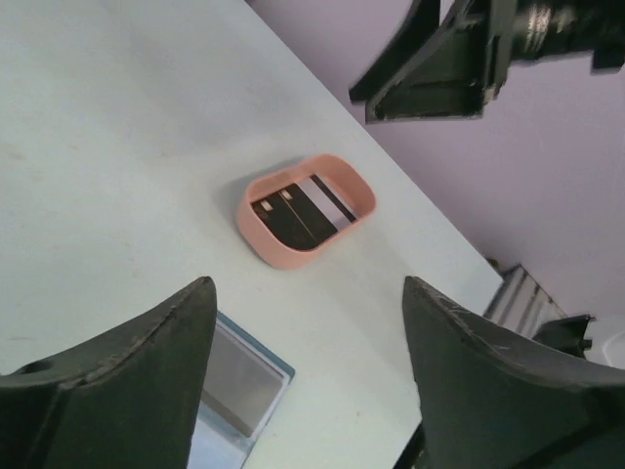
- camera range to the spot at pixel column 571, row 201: 64 cm
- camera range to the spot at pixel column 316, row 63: 79 cm
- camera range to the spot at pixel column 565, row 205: 64 cm
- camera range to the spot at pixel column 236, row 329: 38 cm
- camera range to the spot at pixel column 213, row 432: 32 cm
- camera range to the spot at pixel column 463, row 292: 60 cm
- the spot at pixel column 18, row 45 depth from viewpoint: 45 cm
